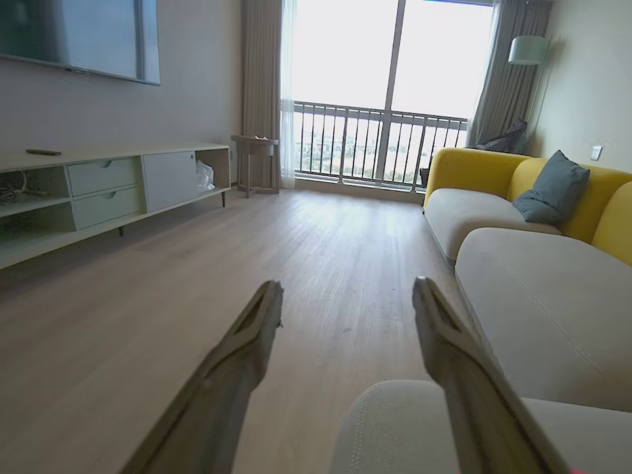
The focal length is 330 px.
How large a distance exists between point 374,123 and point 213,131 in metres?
1.609

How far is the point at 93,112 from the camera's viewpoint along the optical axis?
1.821 m

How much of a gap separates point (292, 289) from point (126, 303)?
640 millimetres

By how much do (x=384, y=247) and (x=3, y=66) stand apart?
1.974 metres

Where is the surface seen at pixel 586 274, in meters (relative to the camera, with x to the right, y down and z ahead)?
(0.792, 0.110, 0.879)

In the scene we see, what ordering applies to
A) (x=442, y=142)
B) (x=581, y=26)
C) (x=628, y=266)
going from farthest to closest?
(x=442, y=142)
(x=581, y=26)
(x=628, y=266)

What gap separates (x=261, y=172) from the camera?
326.5cm

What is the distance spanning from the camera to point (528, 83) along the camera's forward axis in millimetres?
2753

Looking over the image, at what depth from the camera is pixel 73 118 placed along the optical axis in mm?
1715

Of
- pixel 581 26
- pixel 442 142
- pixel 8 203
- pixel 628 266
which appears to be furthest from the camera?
pixel 442 142

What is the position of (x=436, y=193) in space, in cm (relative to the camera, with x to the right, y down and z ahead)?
(88.1, -31.9, 232.8)

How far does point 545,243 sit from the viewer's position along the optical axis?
1149 mm

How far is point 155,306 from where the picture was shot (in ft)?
4.257

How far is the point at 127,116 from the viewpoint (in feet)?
6.652

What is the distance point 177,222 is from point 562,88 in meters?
2.918

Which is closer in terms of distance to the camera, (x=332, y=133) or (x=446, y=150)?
(x=446, y=150)

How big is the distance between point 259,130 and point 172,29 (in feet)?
3.903

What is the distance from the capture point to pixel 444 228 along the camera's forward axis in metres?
1.757

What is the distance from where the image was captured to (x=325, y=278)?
1.575m

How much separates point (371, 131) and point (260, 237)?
201.4 centimetres

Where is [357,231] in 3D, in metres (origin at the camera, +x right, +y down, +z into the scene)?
(0.291, -0.037, 2.275)

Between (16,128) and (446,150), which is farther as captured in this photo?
(446,150)
